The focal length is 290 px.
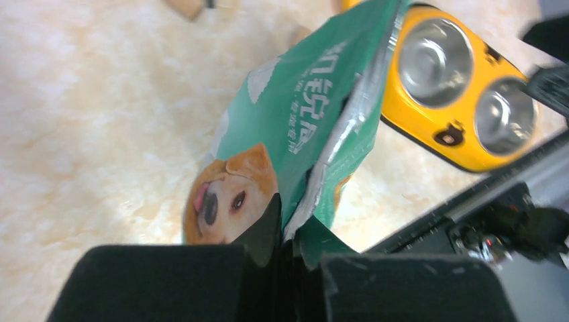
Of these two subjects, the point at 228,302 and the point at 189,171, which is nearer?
the point at 228,302

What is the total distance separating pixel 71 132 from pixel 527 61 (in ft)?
2.569

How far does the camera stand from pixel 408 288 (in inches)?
1.22

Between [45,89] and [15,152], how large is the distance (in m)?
0.091

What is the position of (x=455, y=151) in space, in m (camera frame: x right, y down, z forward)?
(0.291, -0.017, 0.502)

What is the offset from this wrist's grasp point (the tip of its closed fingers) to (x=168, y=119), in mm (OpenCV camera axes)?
(-172, -79, 262)

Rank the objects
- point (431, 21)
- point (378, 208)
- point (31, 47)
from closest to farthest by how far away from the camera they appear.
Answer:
point (31, 47)
point (431, 21)
point (378, 208)

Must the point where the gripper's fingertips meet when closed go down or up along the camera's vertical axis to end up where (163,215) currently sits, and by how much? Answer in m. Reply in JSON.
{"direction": "down", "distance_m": 0.060}

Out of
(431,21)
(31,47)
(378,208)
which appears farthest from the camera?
(378,208)

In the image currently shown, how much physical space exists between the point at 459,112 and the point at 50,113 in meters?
0.602

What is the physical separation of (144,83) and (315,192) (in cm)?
38.3

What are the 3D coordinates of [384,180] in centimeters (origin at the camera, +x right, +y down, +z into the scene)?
(16.8, 3.5, 51.0)

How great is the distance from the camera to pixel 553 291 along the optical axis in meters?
0.642

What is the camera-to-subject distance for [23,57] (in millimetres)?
360

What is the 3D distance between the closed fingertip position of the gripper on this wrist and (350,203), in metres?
0.369

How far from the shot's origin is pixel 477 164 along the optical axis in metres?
0.519

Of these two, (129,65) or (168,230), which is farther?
(168,230)

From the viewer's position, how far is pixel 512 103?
528 millimetres

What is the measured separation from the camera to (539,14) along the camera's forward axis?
544mm

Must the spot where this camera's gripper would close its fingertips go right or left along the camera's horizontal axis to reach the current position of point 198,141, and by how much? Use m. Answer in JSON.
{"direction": "left", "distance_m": 0.132}

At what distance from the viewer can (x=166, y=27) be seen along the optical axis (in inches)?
15.56

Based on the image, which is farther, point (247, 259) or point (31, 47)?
point (31, 47)

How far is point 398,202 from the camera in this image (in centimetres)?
52.3

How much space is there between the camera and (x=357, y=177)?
0.495 m

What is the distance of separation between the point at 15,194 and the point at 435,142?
631 mm

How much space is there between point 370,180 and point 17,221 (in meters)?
0.518

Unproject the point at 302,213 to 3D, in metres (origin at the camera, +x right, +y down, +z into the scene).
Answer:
(0.005, 0.018, 0.100)
